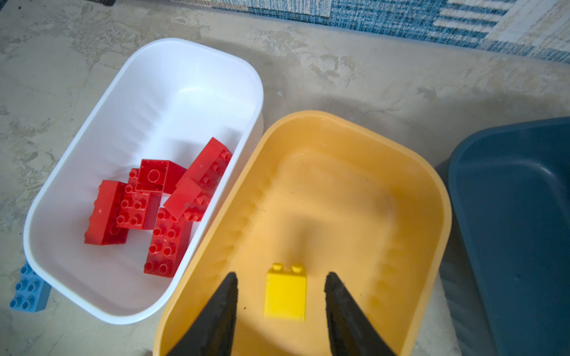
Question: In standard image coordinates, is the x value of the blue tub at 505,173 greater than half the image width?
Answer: yes

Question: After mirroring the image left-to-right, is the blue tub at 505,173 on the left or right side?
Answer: left

